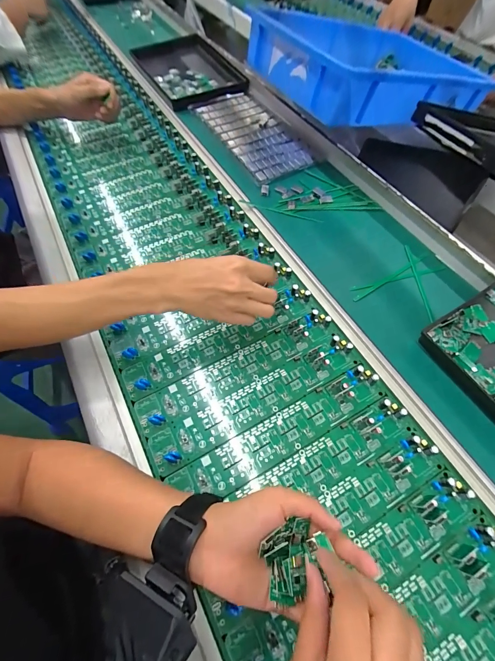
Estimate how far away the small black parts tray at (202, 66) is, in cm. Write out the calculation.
Endpoints: (130, 50), (248, 88)
Real span ~ 31.0 cm
Span in pixels = sqrt((248 - 130)**2 + (88 - 50)**2) = 124 px
Focal length ~ 300 px
Distance = focal length * real span / span in pixels = 300 * 31.0 / 124 = 75.0 cm
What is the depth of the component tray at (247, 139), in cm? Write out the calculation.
Endpoints: (221, 97), (291, 173)
Real span ~ 21.4 cm
Span in pixels = sqrt((291 - 221)**2 + (173 - 97)**2) = 103 px
Distance = focal length * real span / span in pixels = 300 * 21.4 / 103 = 62.3 cm
